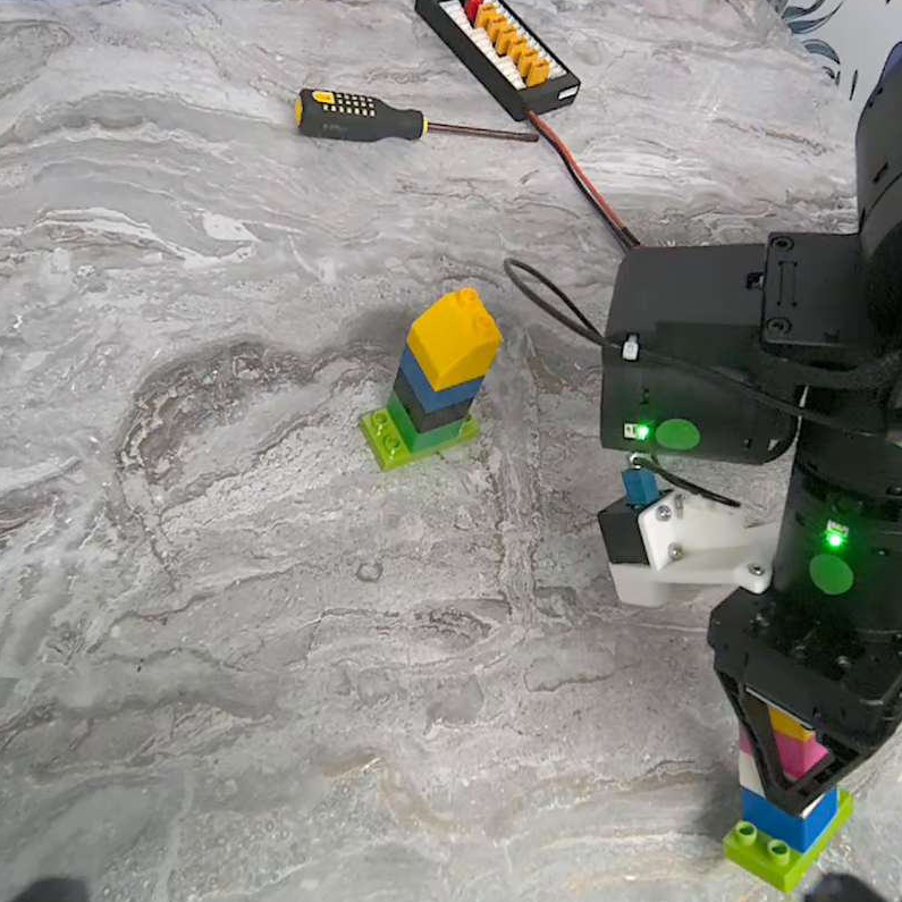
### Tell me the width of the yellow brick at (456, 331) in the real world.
About 0.042 m across.

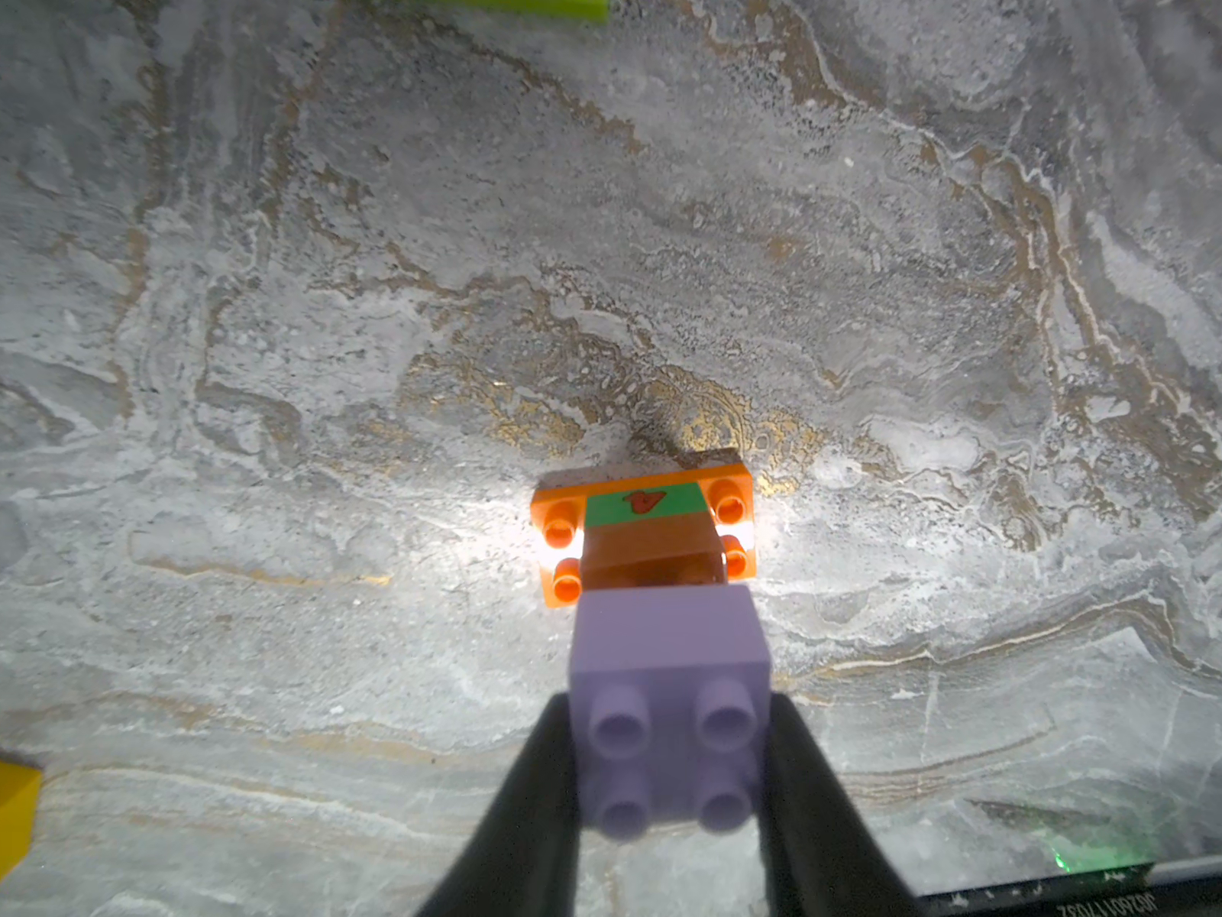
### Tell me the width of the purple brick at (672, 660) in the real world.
About 0.030 m across.

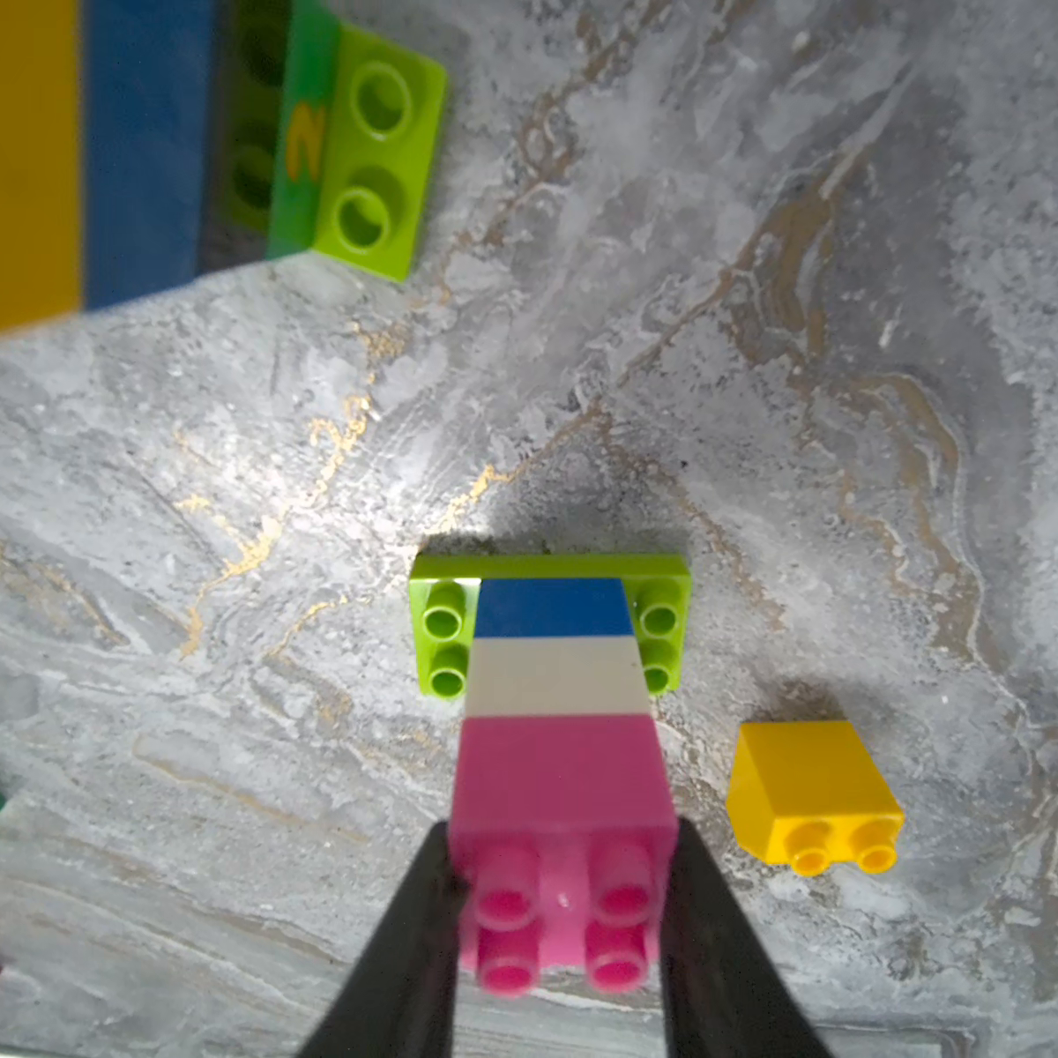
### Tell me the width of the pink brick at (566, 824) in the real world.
About 0.029 m across.

